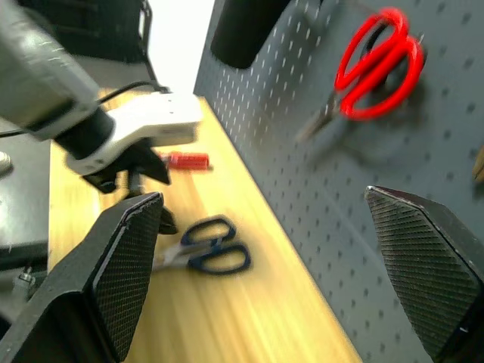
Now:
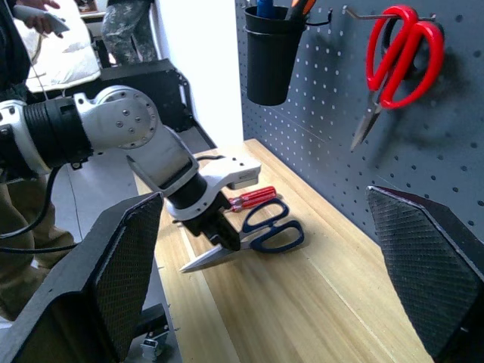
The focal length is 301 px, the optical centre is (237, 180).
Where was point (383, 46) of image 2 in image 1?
[365, 49]
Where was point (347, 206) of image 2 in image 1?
[274, 196]
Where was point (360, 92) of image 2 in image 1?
[324, 88]
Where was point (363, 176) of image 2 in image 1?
[299, 172]
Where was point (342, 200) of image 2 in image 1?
[272, 188]
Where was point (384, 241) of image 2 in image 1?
on the gripper
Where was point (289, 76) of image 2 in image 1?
[260, 44]
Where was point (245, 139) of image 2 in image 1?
[194, 93]
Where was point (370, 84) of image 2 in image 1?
[337, 83]
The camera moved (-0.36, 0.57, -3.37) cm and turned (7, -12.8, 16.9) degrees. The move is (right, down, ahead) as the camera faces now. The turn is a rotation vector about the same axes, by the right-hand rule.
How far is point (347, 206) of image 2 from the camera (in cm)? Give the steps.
Same point in image 1: (274, 196)
Lens distortion: small
Corrected for the turn = (274, 196) rotated by (-7, 12.8, -16.9) degrees = (354, 212)
Disparity in x = 354 - 347 = 7 px, too small to triangulate
Depth by eye: about 46.5 cm
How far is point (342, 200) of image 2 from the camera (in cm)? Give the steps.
Same point in image 1: (272, 188)
Lens distortion: small
Corrected for the turn = (272, 188) rotated by (-7, 12.8, -16.9) degrees = (349, 205)
Disparity in x = 349 - 342 = 7 px, too small to triangulate
Depth by eye: about 47.2 cm
